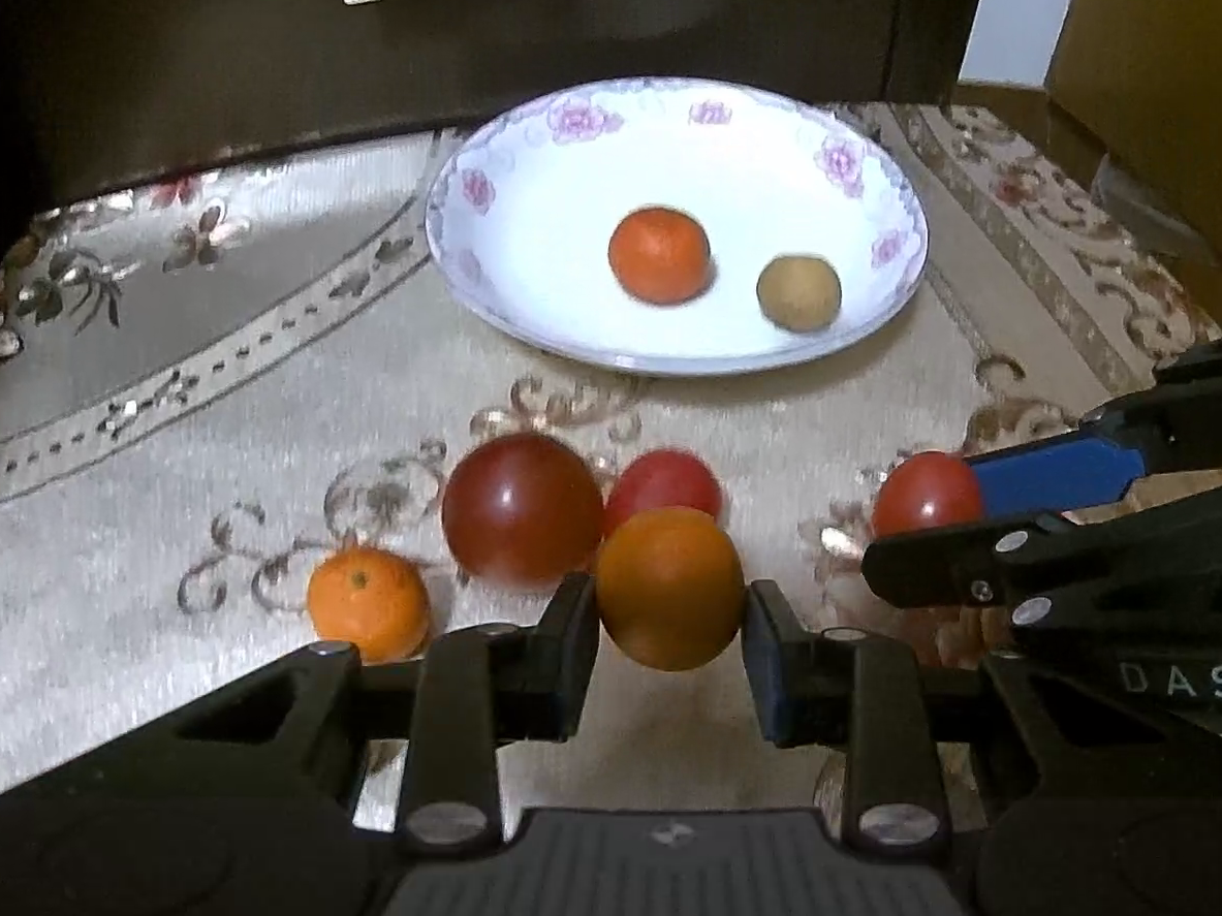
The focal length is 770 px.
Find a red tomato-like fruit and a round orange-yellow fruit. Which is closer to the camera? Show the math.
Red tomato-like fruit: pixel (661, 475), depth ≈ 19.8 cm
Round orange-yellow fruit: pixel (666, 573), depth ≈ 13.8 cm
Depths: 13.8 < 19.8
Answer: round orange-yellow fruit
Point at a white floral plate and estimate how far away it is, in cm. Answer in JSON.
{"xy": [529, 200], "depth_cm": 29.7}
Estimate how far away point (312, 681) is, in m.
0.083
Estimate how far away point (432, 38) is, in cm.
30.6
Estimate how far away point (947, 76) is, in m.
0.382
